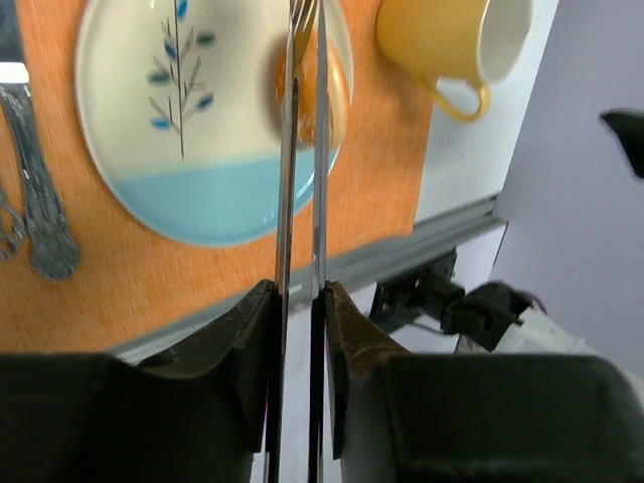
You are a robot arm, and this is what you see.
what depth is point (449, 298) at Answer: About 542 millimeters.
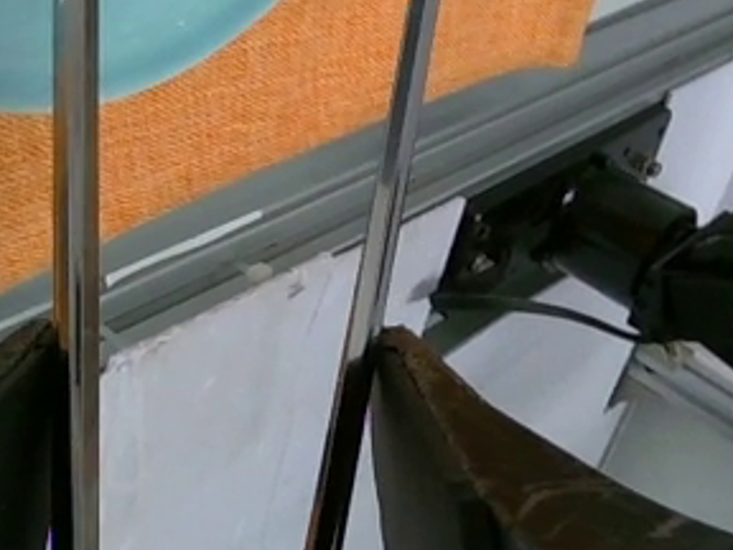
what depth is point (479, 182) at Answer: About 478 millimeters.
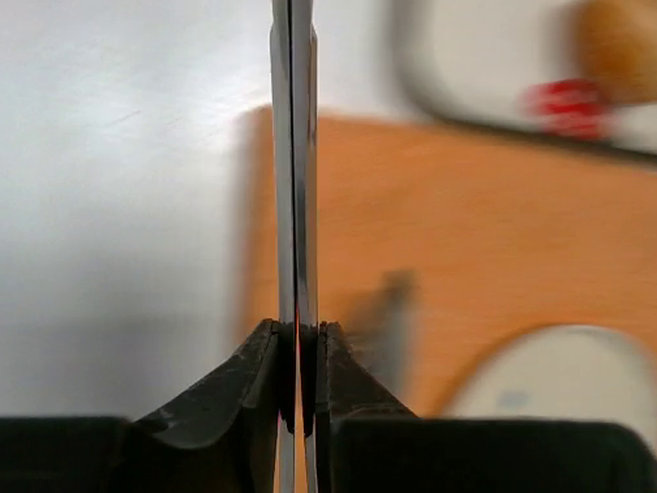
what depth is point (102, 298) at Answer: About 240 millimeters.
